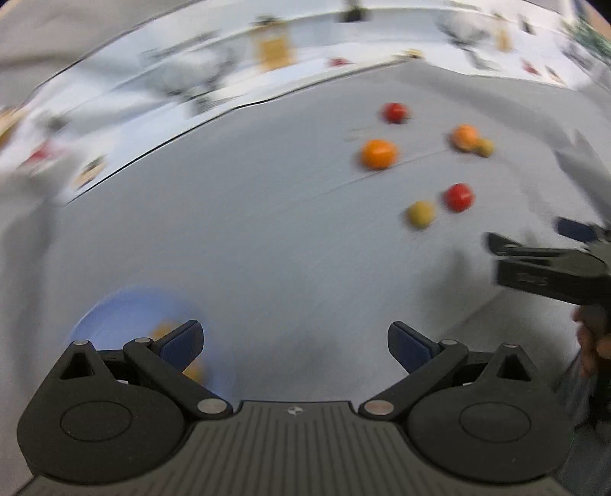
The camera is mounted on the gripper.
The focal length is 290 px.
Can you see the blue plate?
Yes.
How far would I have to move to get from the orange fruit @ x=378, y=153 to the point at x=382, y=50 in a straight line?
33.7 cm.
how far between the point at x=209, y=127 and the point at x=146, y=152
10.9 cm.
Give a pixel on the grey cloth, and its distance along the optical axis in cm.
x=267, y=237, 28.3 cm
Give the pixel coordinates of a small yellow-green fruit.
x=484, y=147
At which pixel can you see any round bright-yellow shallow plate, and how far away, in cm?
I can't tell, because I don't see any round bright-yellow shallow plate.
